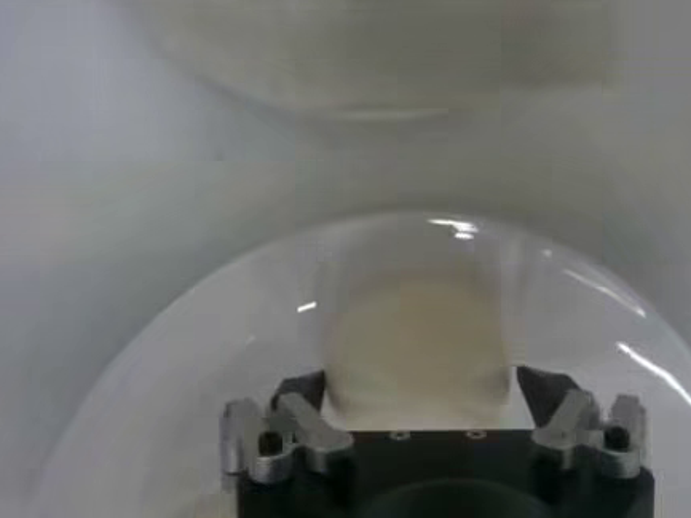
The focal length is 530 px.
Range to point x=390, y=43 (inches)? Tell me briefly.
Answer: 9.9 inches.
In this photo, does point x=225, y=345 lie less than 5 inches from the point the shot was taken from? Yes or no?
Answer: No
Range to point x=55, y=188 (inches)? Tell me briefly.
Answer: The depth is 9.6 inches.
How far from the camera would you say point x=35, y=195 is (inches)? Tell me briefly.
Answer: Looks like 9.6 inches.
